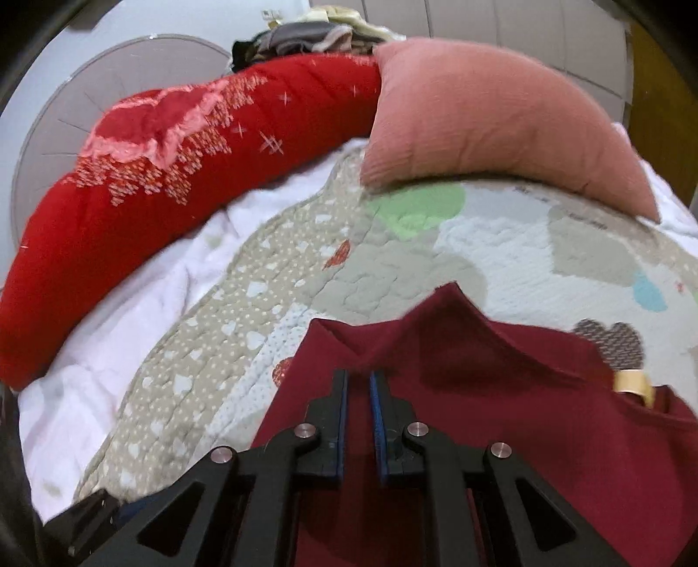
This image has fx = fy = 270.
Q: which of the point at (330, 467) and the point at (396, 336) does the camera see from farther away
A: The point at (396, 336) is further.
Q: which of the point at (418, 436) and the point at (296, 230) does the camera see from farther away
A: The point at (296, 230) is further.
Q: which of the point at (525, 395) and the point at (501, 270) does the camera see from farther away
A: The point at (501, 270) is further.
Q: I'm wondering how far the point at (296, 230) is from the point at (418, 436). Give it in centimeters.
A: Straight line: 21.9 centimetres.
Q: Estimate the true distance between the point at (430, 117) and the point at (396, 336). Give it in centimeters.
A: About 20.6 centimetres apart.
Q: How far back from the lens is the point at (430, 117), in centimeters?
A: Close to 19.2 centimetres.
